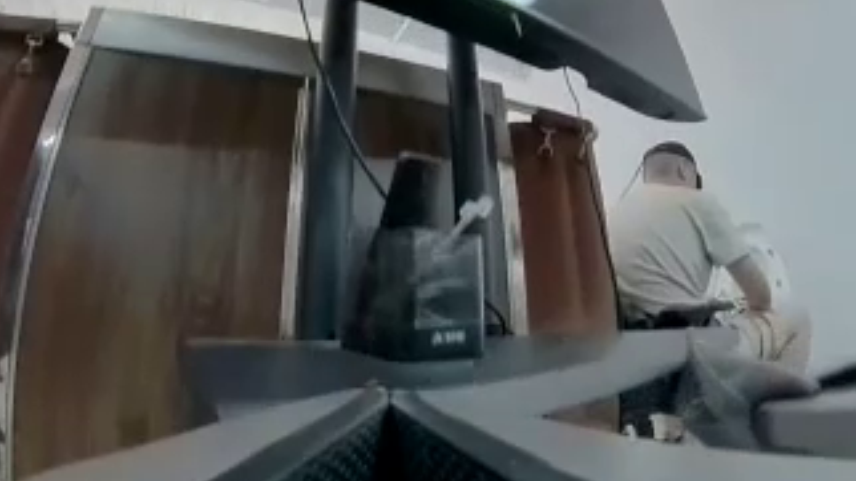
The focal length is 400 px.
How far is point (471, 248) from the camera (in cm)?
27.6
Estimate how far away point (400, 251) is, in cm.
26.0
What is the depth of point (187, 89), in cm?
57.3
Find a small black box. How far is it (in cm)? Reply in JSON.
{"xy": [418, 290], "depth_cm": 24.7}
